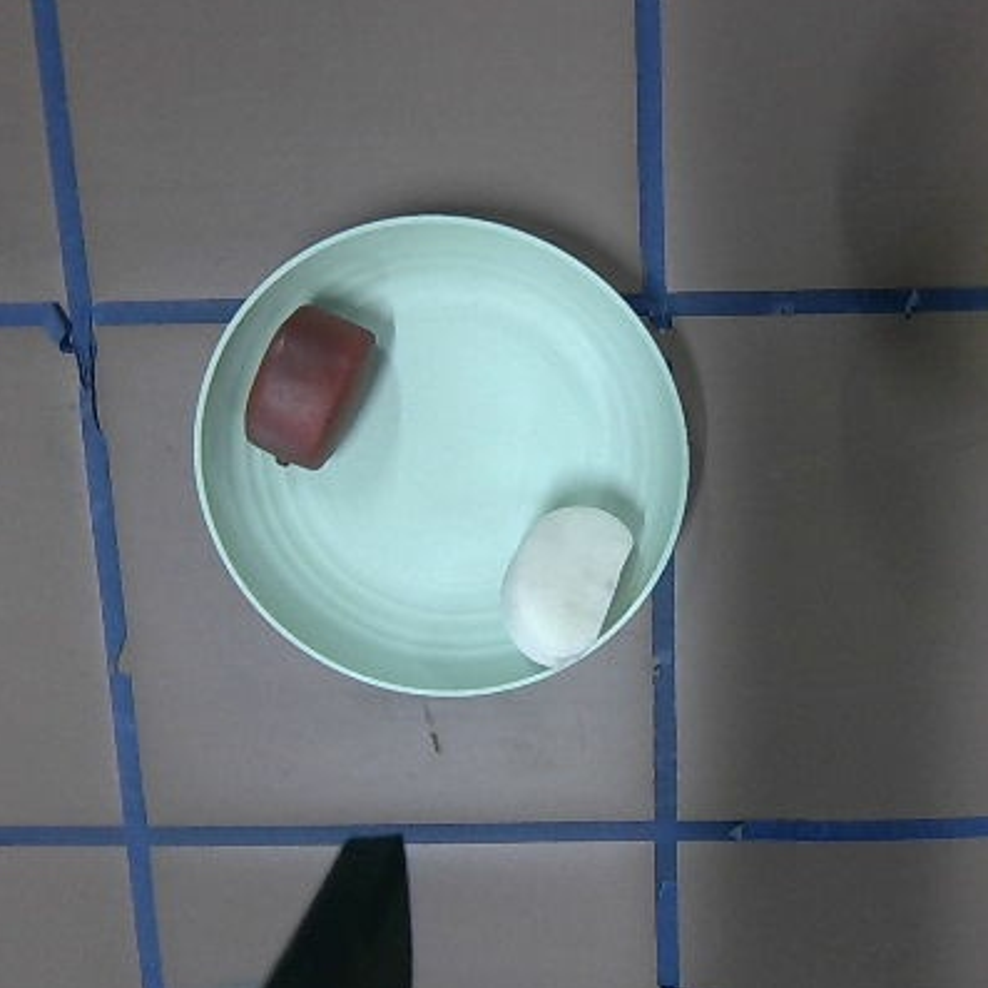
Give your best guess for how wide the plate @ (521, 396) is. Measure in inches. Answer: 7.9
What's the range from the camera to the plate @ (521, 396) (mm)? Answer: 490
